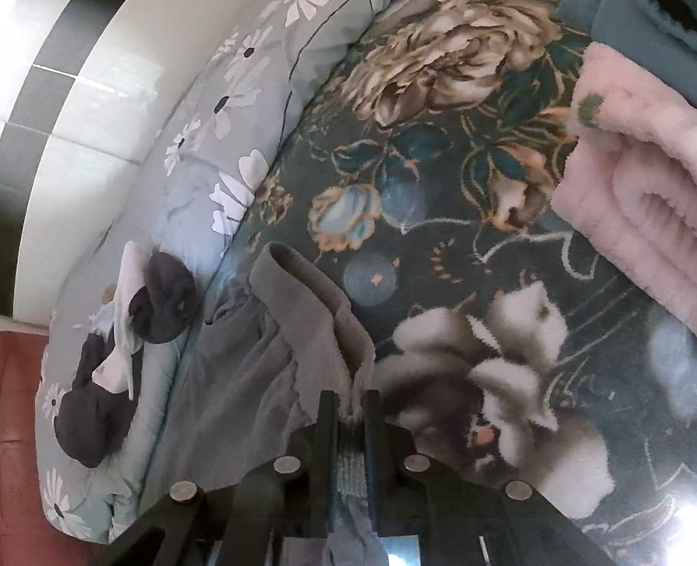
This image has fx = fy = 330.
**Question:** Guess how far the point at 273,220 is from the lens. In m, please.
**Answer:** About 0.350 metres from the camera.

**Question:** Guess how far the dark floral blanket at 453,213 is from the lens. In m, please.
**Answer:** About 0.207 metres from the camera.

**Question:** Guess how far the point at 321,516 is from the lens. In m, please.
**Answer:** About 0.061 metres from the camera.

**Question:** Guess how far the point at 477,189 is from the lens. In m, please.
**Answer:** About 0.199 metres from the camera.

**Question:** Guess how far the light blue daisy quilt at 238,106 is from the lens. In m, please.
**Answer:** About 0.387 metres from the camera.

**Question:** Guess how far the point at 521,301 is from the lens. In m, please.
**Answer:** About 0.166 metres from the camera.

